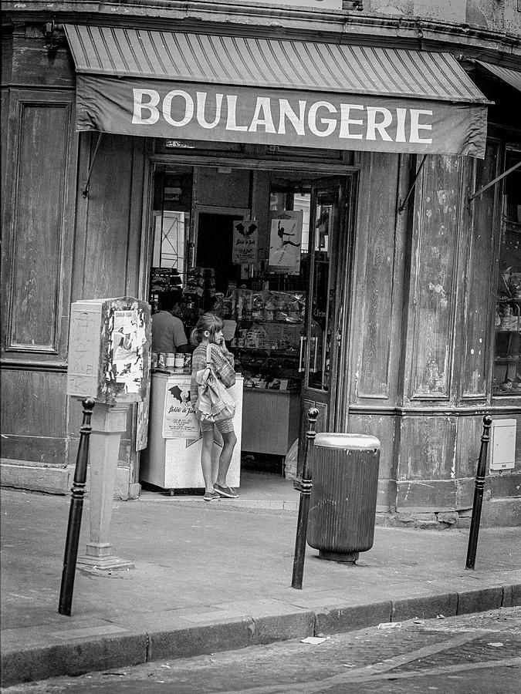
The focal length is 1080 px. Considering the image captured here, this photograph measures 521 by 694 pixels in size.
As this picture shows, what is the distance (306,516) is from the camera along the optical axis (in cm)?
753

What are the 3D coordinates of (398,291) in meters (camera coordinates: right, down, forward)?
(1.38, -0.56, 10.80)

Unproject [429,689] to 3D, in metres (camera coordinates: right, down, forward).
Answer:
(0.90, 1.83, 5.76)

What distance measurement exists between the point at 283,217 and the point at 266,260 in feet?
2.32

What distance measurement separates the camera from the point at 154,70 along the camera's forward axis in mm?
9406

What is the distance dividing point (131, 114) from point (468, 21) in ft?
12.2

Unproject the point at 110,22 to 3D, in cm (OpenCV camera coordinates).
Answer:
(-139, -302, 1007)

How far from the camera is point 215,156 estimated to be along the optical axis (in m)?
10.7

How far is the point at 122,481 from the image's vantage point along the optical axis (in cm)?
1045

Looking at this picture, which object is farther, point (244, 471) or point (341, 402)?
point (244, 471)

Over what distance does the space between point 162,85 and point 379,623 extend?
16.0 feet

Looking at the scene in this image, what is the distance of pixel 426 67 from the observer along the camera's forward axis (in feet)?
33.8

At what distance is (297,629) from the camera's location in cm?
680

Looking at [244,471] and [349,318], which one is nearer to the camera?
[349,318]

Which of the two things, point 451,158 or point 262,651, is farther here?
point 451,158

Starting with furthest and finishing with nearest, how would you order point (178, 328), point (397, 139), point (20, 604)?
point (178, 328)
point (397, 139)
point (20, 604)

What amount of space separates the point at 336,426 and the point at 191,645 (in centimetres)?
492

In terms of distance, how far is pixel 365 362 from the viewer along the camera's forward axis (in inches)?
424

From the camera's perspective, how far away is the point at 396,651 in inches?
263

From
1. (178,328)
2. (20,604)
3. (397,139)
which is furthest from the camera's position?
(178,328)

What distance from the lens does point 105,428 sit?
24.3 ft

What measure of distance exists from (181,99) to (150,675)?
5.26 metres

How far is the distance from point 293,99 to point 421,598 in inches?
175
